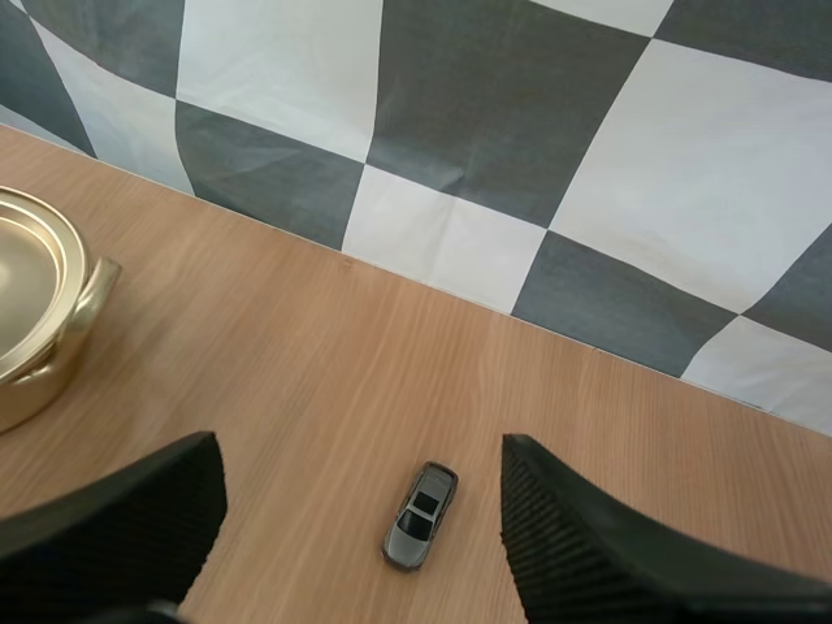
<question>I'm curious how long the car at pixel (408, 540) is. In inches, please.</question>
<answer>2.5 in</answer>
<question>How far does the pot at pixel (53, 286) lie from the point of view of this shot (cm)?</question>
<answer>28.9 cm</answer>
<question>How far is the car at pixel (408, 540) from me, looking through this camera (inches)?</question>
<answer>11.4 in</answer>
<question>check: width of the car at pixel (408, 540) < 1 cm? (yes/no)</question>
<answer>no</answer>
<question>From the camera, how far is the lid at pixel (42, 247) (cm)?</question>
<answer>30.3 cm</answer>
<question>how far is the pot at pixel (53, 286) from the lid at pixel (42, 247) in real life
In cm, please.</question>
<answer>3.3 cm</answer>
